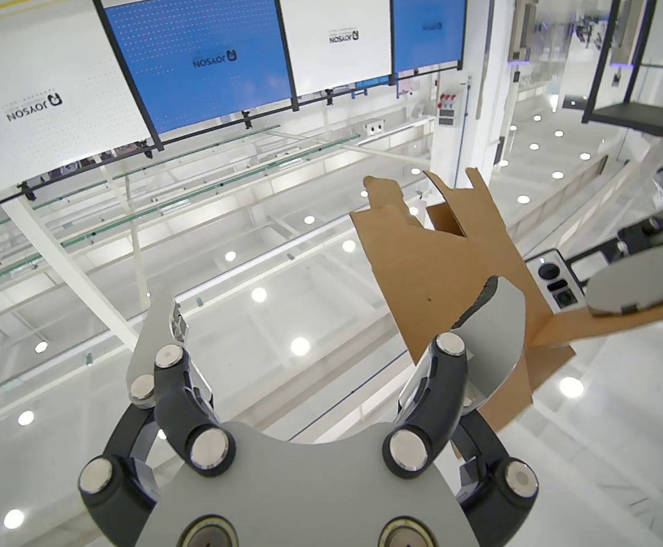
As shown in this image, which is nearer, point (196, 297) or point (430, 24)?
point (430, 24)

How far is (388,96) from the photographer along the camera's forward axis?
4.634 meters

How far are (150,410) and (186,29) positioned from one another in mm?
2881

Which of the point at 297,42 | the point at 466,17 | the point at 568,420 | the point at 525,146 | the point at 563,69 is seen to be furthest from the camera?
the point at 525,146

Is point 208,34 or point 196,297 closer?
point 208,34

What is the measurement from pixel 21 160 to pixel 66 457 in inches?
144.31

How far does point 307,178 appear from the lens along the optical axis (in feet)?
16.577

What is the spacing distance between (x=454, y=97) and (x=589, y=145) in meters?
2.835

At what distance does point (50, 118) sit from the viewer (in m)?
1.689

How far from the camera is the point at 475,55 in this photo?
129.01 inches

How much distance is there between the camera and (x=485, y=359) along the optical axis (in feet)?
0.279

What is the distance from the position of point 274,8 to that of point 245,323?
12.075 feet

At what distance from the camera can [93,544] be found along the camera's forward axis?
2859 millimetres

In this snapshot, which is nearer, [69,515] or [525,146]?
[69,515]

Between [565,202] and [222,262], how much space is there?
20.063ft

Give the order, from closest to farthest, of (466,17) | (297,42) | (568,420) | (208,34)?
(208,34) → (297,42) → (568,420) → (466,17)

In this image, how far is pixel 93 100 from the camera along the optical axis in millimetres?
1786

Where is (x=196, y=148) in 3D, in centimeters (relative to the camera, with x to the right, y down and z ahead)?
(-222.7, -197.7, 410.7)

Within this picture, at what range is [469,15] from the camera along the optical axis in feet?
10.121

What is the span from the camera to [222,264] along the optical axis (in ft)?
14.829

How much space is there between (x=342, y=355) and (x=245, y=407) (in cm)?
129.1

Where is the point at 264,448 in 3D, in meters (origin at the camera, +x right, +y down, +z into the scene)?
(-0.016, 0.040, 0.059)

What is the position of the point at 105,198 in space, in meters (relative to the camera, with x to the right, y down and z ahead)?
(-3.628, -1.168, 3.953)
